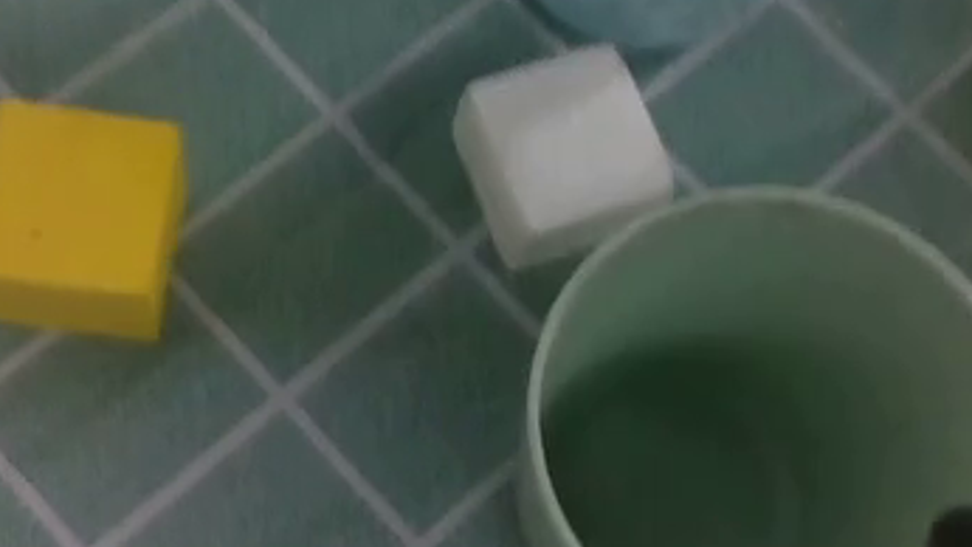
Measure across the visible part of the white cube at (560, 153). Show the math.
Physical span: about 3.8 cm
Edges: (474, 188), (649, 118)
Span in pixels = sqrt((649 - 474)^2 + (188 - 118)^2) = 188 px
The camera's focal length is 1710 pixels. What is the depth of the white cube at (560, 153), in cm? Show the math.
Depth = focal length * physical span / span in pixels = 1710 * 3.8 / 188 = 34.6 cm
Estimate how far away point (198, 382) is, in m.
0.34
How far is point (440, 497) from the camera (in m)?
0.34
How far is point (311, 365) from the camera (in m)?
0.35
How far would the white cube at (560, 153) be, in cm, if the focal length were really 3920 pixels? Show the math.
Depth = focal length * physical span / span in pixels = 3920 * 3.8 / 188 = 79.2 cm
